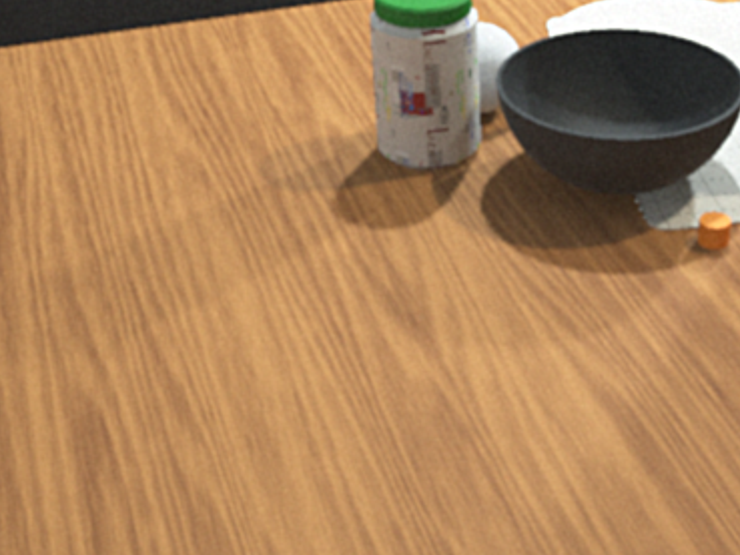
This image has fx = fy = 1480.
Q1. What depth would a depth sensor at the camera report for pixel (646,167)? (Unit: millimetres)
A1. 940

Q2. Pixel (536,25) or the cap at (714,231): which one is farther away from the camera?
A2. pixel (536,25)

Q3. distance camera the jar at (426,69)
(Unit: millimetres)
A3. 997

Q4. As seen in the photo, which lies farther from the camera: pixel (355,477) or pixel (538,85)?
A4. pixel (538,85)

Q5. Depth reading at pixel (680,161)? (Unit: millimetres)
A5. 944

Q6. Of pixel (23,329) and pixel (660,59), which one is farther from the camera?
A6. pixel (660,59)

Q7. How long would a straight line from the cap at (714,231) to the jar at (426,69) be? (Unit: millimetres)
A7. 223

